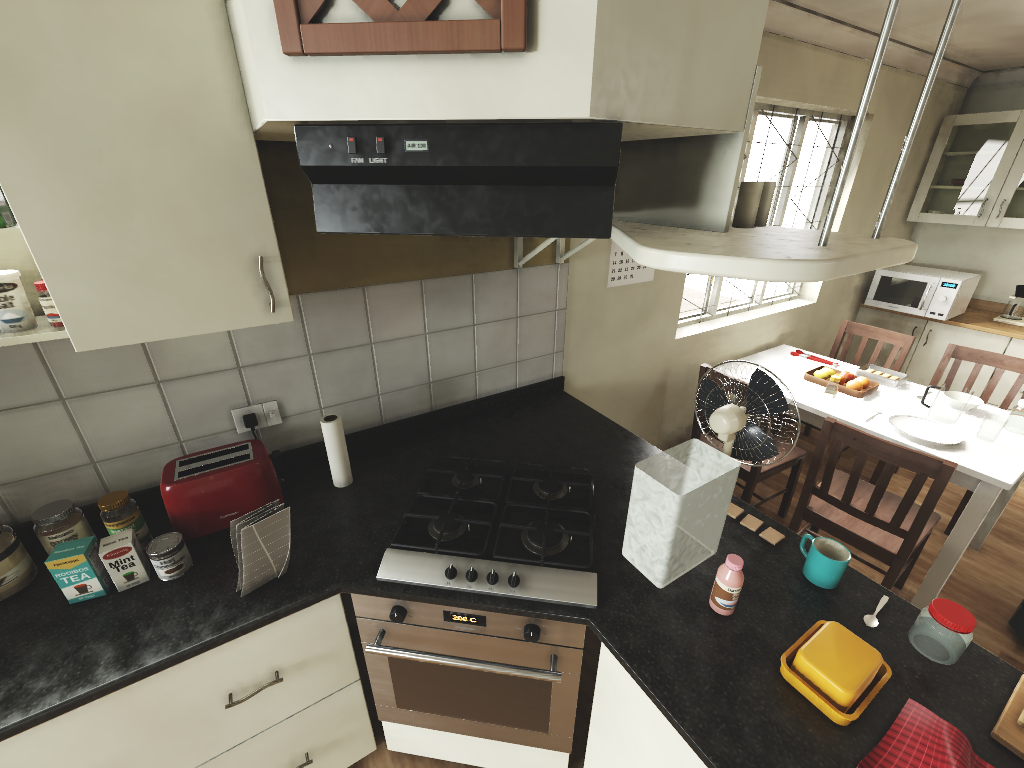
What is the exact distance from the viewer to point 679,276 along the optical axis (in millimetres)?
2230

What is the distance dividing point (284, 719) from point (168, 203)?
4.283ft

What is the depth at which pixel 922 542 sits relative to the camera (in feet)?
6.566

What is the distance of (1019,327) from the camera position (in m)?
2.943

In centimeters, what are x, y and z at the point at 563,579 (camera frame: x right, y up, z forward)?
(12.4, -47.2, 105.8)

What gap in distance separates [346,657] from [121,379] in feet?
3.176

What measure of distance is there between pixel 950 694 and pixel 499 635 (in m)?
0.922

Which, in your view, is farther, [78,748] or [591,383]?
[591,383]

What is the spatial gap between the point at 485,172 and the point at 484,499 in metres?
0.888

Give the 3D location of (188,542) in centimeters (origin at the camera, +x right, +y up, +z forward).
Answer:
(-88.5, -43.3, 119.8)

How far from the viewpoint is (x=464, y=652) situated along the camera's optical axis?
1.154 metres

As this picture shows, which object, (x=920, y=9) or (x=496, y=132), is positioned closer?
(x=496, y=132)

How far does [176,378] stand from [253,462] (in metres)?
0.328

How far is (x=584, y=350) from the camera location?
6.770ft

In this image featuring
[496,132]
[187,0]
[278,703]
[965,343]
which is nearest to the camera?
[496,132]

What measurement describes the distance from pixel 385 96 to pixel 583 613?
109.5cm

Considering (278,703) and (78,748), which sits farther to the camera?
(278,703)

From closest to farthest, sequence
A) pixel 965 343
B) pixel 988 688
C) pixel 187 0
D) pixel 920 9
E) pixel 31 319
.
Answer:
pixel 187 0
pixel 988 688
pixel 31 319
pixel 920 9
pixel 965 343

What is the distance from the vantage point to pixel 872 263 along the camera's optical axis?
731mm

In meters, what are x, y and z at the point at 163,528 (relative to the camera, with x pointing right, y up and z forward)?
(-0.991, -0.411, 1.246)

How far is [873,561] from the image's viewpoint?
2.285 m

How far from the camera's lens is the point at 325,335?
4.611ft

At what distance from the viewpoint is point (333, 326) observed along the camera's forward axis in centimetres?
140.8
